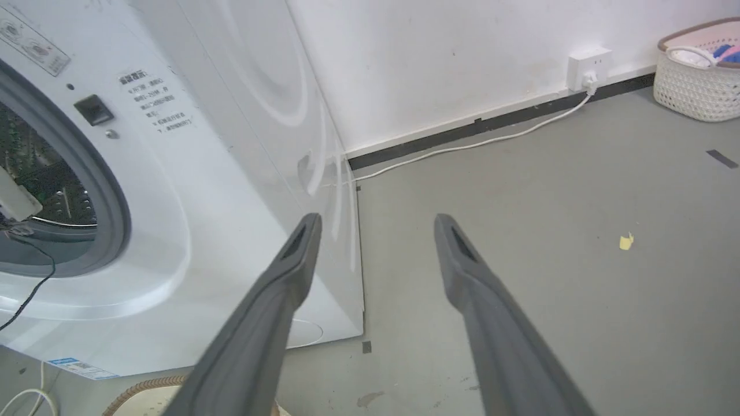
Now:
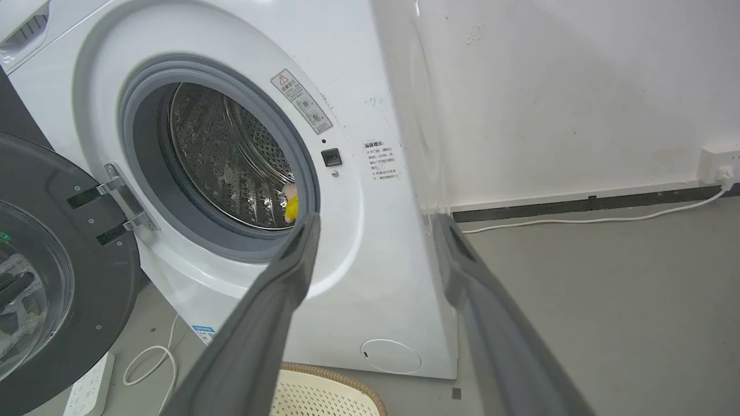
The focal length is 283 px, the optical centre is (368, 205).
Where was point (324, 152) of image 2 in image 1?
[79, 105]
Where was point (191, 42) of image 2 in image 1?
out of view
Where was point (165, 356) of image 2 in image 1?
[40, 398]
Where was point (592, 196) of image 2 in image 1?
[478, 119]
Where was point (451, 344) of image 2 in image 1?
[347, 304]
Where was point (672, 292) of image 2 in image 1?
[551, 199]
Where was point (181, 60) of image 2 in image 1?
out of view
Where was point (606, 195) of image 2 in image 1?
[490, 116]
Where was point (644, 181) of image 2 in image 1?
[522, 97]
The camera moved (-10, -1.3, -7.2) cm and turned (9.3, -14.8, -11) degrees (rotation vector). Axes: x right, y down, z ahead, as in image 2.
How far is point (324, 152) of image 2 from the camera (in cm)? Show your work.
Match in image 1: (79, 105)
Lens distortion: too large to triangulate
Estimated depth ~ 35.6 cm
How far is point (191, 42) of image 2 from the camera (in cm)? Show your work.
Match in image 1: out of view, so can't triangulate
Estimated depth ~ 32.9 cm
